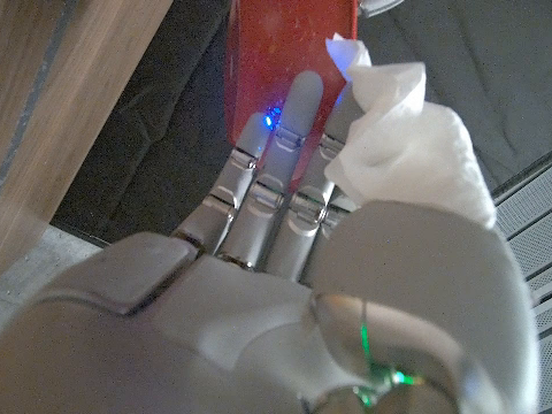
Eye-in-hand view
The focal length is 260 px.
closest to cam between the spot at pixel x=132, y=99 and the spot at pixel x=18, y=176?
the spot at pixel x=18, y=176

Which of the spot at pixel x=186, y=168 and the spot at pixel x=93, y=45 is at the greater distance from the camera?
the spot at pixel x=186, y=168

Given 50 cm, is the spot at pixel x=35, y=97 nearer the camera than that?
yes

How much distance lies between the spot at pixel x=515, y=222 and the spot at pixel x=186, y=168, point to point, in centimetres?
around 152.7 cm

